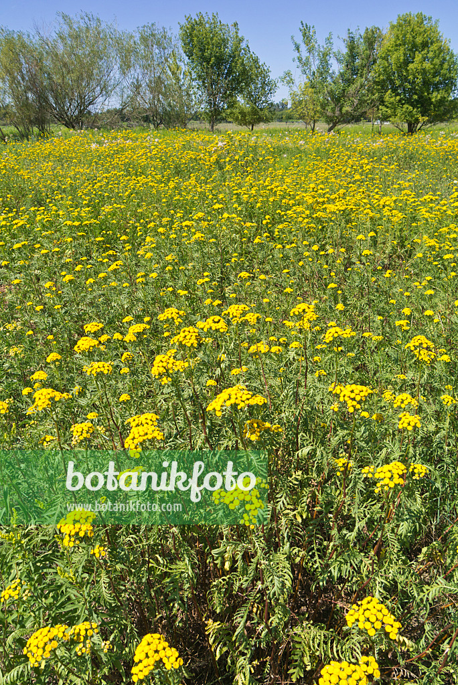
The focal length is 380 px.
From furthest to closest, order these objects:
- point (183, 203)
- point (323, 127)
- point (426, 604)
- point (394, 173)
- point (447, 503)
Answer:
1. point (323, 127)
2. point (394, 173)
3. point (183, 203)
4. point (447, 503)
5. point (426, 604)

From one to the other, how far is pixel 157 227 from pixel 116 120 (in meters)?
33.0

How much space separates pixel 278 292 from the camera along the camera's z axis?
19.8 feet

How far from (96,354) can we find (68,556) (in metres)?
2.56

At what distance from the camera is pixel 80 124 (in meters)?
30.2

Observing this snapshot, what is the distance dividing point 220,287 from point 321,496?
4.03 meters

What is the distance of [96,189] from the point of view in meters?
9.68

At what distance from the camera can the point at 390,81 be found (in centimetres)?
2634

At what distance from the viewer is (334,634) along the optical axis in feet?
7.23

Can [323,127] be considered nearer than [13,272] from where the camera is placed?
No

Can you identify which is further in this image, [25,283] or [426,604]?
[25,283]

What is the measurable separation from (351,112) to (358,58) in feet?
16.3

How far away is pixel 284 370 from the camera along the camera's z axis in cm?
345

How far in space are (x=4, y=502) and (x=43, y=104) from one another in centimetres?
2555

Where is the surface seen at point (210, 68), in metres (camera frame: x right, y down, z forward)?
(-1.35, -20.10, 27.59)

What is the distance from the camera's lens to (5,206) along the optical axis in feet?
30.6

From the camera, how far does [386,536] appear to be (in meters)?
2.38

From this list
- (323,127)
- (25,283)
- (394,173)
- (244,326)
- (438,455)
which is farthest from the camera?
(323,127)

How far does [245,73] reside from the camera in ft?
92.6

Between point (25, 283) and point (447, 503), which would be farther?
point (25, 283)

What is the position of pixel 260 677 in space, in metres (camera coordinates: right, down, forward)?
(0.20, 2.12, 2.37)

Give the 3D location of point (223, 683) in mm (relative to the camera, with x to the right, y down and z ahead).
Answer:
(-35, 2114, 2332)

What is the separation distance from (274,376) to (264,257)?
390cm
